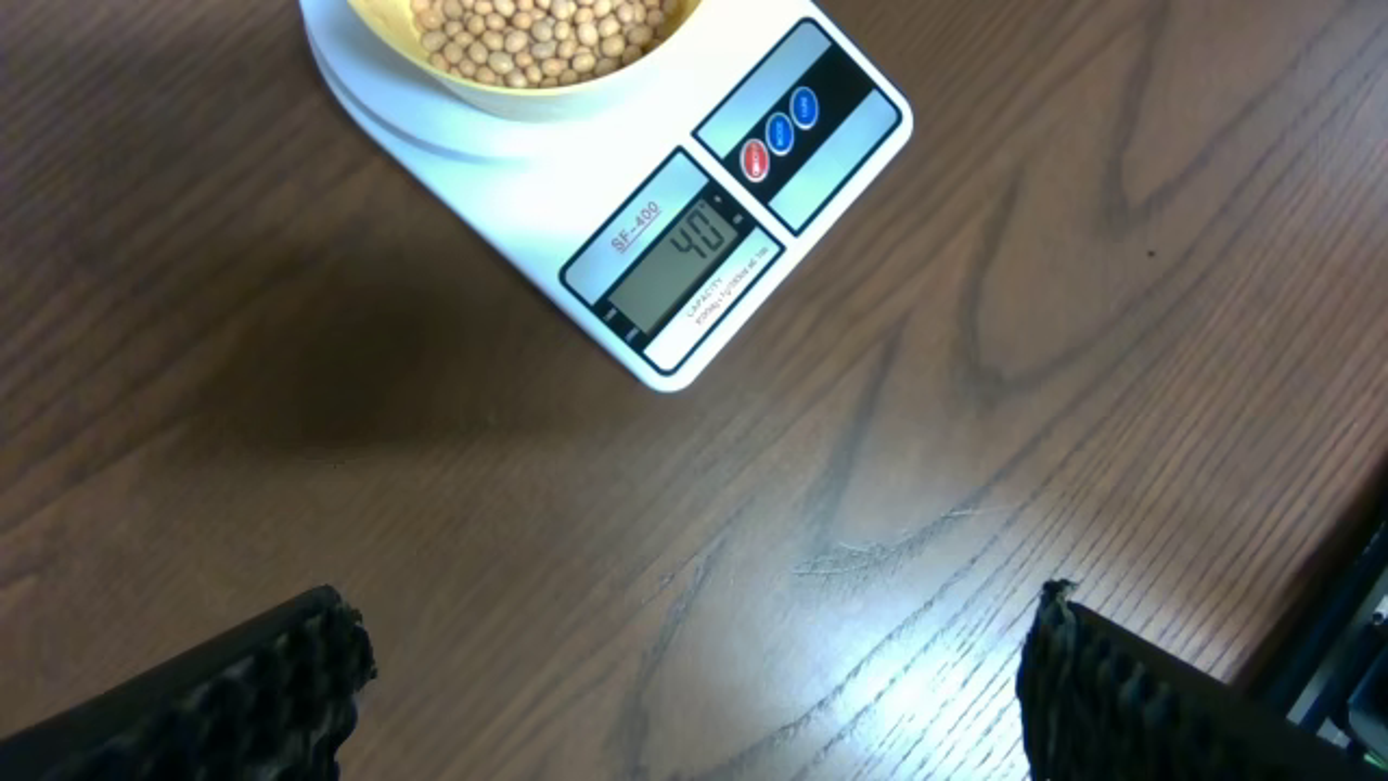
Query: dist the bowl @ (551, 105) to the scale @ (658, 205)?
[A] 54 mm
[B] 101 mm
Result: A
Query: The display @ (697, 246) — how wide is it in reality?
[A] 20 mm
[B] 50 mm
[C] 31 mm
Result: A
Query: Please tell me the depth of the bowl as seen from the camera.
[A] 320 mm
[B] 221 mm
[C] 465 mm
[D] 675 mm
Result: B
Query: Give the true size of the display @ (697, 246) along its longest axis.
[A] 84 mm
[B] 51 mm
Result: B
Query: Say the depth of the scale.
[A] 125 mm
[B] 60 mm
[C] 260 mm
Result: C
